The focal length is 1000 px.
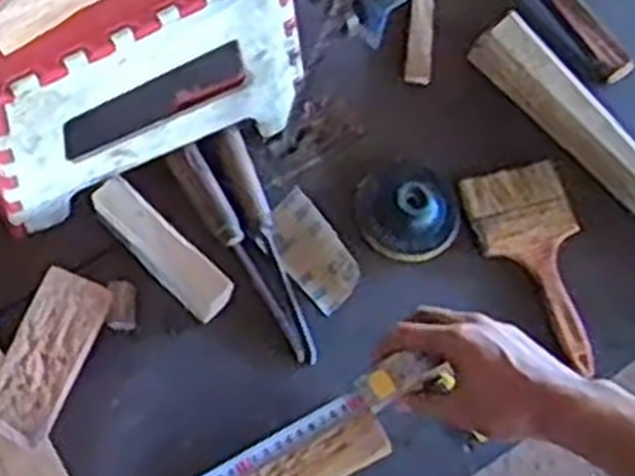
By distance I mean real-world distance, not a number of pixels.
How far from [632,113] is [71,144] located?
516 mm

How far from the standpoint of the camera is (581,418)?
670mm

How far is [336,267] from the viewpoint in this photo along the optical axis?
2.831ft

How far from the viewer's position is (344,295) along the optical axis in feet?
2.823

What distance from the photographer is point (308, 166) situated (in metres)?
0.908

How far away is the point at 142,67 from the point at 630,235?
1.511 feet

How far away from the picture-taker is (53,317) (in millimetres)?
788

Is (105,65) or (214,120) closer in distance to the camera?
(105,65)

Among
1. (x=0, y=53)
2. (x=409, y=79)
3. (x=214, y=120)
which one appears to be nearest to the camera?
(x=0, y=53)

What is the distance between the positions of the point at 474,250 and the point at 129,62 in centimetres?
34.9

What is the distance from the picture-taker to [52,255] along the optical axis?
0.851 meters

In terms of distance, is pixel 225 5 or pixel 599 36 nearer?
pixel 225 5

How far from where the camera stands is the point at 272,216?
0.870m

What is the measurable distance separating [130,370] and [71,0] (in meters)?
0.308

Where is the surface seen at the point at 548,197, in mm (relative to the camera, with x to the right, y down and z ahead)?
(199, -36, 897)

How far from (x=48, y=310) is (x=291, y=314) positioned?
20.3 cm

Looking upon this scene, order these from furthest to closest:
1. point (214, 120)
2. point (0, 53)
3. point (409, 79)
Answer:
point (409, 79) → point (214, 120) → point (0, 53)

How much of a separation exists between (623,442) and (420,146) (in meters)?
0.369

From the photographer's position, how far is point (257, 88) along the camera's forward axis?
843mm

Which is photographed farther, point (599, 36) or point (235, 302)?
point (599, 36)

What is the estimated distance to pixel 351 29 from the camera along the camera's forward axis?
72.3 cm

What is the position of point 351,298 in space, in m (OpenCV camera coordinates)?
(0.028, 0.051, 0.861)

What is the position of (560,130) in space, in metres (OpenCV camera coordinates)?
(0.215, -0.097, 0.921)
